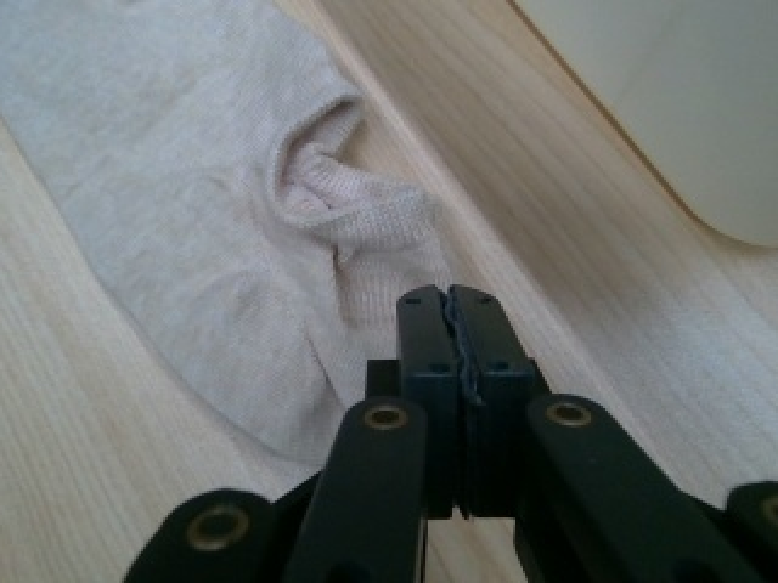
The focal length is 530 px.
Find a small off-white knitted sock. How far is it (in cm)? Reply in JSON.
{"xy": [178, 103], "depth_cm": 15.0}
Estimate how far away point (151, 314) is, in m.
0.140
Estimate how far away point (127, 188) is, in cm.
14.6
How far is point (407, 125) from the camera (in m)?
0.146
